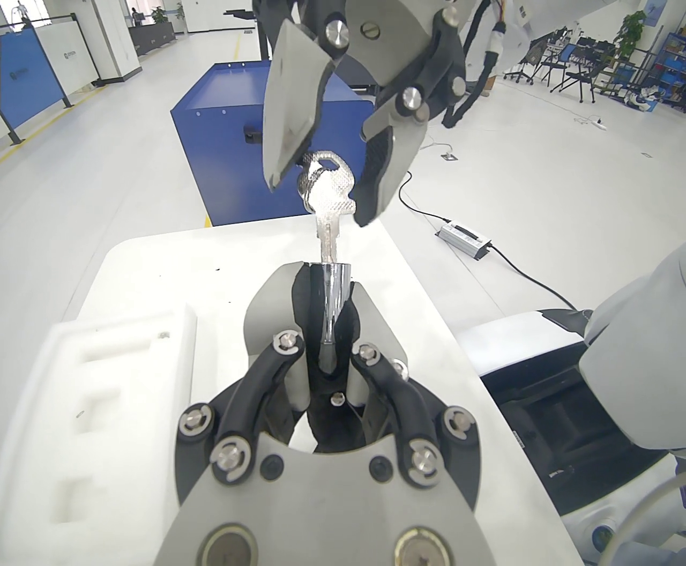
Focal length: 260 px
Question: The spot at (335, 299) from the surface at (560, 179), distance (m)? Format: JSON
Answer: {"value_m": 3.0}

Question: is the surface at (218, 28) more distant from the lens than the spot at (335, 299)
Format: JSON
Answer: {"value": true}

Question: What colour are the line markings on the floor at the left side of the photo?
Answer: The line markings on the floor there are yellow.

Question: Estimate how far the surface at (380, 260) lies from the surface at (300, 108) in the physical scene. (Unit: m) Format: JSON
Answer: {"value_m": 0.4}

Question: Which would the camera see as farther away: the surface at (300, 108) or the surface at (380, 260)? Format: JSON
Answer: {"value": "surface at (380, 260)"}

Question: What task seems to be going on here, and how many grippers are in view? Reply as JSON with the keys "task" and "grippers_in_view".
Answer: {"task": "handling a shiny metal object between two robot grippers", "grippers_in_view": 2}

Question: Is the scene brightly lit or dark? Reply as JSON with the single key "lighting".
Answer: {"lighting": "bright"}

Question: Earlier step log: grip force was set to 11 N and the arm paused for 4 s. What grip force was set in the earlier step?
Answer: The grip force was set to 11 N.

